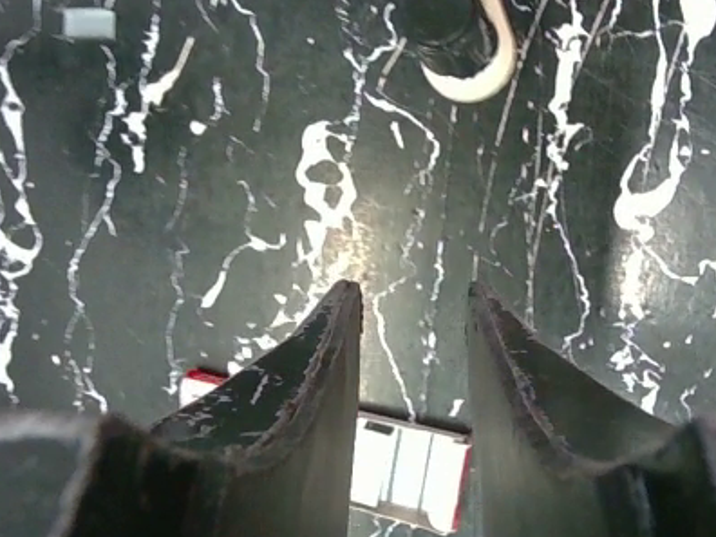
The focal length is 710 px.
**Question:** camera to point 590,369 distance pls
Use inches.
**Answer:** Its depth is about 10.8in.

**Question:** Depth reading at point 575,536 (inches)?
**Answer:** I'd estimate 2.3in.

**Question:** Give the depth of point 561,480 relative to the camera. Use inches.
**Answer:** Roughly 2.4in.

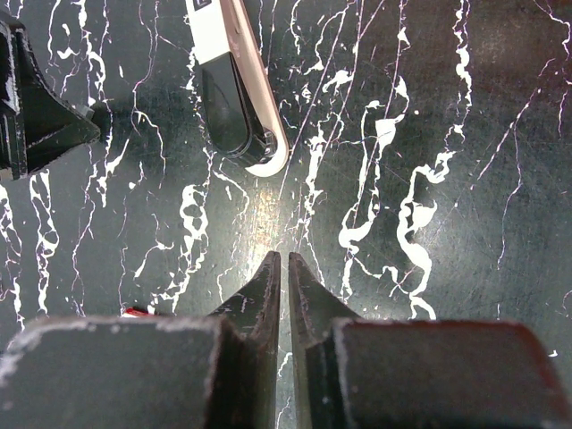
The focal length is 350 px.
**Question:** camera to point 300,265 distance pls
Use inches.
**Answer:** Its depth is about 5.0in.

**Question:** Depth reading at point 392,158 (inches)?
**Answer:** I'd estimate 9.4in.

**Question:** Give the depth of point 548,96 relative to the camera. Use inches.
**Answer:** Roughly 8.3in.

